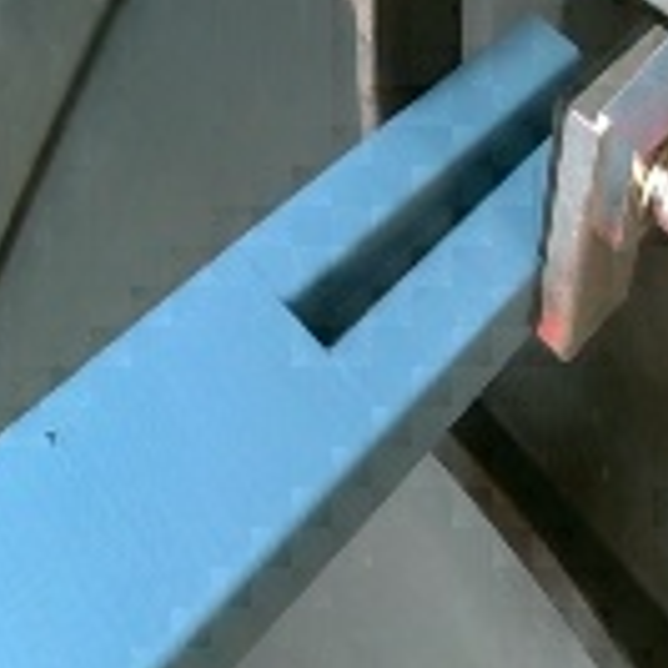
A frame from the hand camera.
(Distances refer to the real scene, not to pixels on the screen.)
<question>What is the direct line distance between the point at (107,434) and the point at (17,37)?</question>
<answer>0.298 m</answer>
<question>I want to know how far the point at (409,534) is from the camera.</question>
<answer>0.270 m</answer>
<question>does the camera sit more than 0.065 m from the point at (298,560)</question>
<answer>yes</answer>
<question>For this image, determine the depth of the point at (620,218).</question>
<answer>0.117 m</answer>
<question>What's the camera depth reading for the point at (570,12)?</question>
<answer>0.227 m</answer>
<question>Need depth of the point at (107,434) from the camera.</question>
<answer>0.124 m</answer>
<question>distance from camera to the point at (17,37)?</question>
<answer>0.378 m</answer>
